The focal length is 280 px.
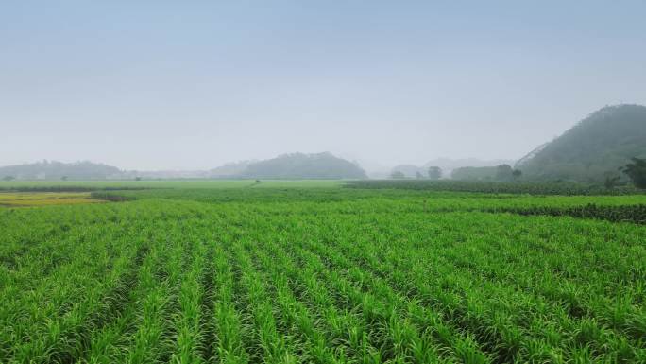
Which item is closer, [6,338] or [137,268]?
[6,338]

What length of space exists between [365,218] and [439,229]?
502 centimetres

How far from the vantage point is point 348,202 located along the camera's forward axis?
29000 mm

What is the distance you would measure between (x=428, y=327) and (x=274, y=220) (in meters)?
13.8

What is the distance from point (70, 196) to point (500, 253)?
239 ft

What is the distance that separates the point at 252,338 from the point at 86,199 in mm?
56043

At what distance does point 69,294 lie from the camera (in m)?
7.04

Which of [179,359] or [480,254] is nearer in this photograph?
[179,359]

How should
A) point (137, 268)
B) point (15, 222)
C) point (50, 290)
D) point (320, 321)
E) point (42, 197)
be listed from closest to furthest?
point (320, 321), point (50, 290), point (137, 268), point (15, 222), point (42, 197)

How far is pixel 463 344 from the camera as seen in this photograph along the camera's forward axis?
467 cm

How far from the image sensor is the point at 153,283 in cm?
781

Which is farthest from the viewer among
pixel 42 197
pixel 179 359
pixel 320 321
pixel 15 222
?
pixel 42 197

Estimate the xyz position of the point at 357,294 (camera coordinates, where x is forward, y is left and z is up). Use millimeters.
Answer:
(6750, -833, -2716)

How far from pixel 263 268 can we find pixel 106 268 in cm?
538

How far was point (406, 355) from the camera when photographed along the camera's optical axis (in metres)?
4.56

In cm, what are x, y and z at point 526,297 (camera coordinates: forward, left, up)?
(639, -465, -263)

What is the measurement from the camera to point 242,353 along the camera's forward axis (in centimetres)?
471

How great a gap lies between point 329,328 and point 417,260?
16.5ft

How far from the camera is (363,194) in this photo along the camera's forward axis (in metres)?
47.7

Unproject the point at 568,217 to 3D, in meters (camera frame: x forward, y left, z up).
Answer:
(17.44, -15.30, -2.24)

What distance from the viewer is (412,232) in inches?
571

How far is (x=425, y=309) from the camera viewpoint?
6387 millimetres

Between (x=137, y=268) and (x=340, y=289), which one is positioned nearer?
(x=340, y=289)
